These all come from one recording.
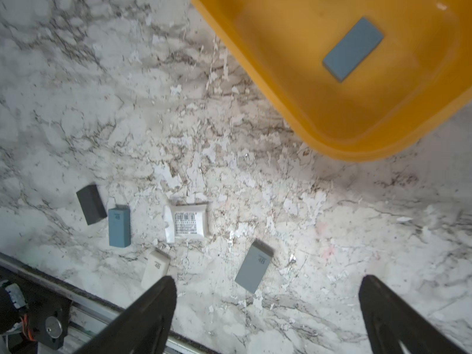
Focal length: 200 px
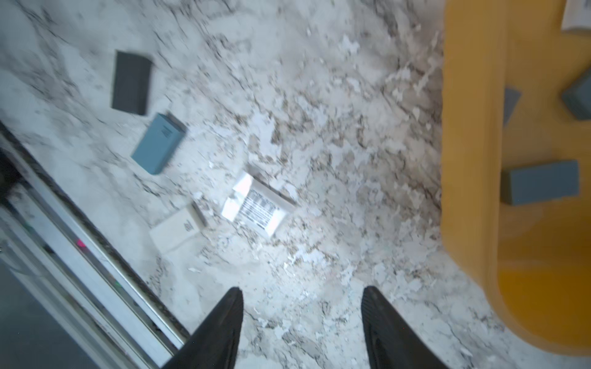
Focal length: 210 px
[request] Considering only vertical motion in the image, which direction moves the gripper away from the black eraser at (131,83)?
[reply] down
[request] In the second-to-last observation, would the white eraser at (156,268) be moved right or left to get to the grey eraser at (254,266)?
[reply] right
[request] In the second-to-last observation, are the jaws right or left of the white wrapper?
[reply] right
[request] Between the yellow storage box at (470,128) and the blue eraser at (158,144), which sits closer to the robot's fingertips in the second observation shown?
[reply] yellow storage box
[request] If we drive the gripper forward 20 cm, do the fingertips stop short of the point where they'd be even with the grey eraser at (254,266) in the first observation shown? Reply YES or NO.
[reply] NO.
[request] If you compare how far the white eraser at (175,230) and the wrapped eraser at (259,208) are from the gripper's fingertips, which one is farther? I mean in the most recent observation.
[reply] white eraser
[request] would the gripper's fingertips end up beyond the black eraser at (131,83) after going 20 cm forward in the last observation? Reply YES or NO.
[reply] YES.
